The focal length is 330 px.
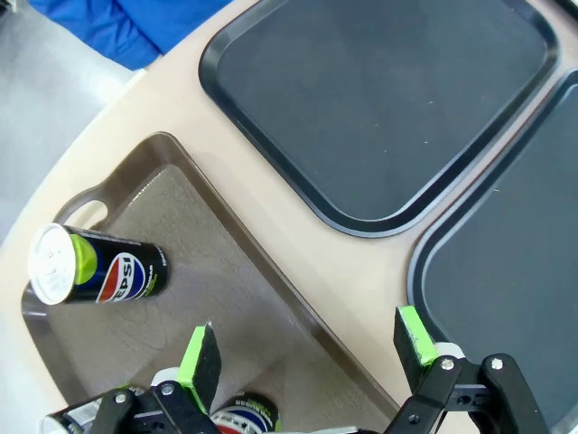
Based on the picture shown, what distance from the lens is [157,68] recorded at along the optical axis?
1.025 ft

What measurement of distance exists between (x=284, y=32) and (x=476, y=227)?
253 mm

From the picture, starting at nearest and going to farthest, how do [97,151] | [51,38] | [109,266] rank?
1. [109,266]
2. [97,151]
3. [51,38]

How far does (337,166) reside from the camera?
0.263m

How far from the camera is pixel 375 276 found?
24.9cm

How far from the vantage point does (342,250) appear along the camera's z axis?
0.840 ft

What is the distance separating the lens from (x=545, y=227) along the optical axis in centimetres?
22.5

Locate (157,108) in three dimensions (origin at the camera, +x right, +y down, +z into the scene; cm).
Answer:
(-13.4, -11.5, 30.4)

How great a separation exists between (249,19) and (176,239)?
23.2 cm

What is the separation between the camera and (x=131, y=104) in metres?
0.312

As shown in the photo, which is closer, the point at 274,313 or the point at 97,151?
the point at 274,313

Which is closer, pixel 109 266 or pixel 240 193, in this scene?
pixel 109 266

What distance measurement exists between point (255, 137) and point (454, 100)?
0.181 metres

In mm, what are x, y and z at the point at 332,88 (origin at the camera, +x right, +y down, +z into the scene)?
(39, -117, 271)

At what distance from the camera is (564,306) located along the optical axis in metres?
0.212

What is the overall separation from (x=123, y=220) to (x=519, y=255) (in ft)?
1.188

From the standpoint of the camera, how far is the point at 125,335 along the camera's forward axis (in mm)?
276

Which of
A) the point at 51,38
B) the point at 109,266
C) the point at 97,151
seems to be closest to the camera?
the point at 109,266

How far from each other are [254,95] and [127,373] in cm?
29.4

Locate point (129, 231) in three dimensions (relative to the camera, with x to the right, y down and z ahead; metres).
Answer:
(-0.152, 0.009, 0.288)

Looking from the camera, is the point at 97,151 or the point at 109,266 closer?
the point at 109,266

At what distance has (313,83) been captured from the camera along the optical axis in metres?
0.275

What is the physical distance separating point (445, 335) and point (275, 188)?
0.185 m
